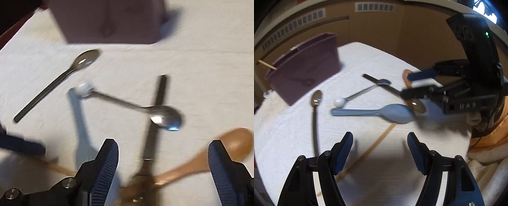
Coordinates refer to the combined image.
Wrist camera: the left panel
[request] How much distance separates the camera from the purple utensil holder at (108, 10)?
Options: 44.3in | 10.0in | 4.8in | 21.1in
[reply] 10.0in
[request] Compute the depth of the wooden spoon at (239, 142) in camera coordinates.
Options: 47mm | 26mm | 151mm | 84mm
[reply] 151mm
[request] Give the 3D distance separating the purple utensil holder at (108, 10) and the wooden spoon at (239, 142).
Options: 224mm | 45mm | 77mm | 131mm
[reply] 224mm
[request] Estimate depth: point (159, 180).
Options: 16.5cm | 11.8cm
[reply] 16.5cm
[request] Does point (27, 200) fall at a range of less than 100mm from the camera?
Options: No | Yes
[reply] Yes
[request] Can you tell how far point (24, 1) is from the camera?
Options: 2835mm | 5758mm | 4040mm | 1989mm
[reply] 1989mm
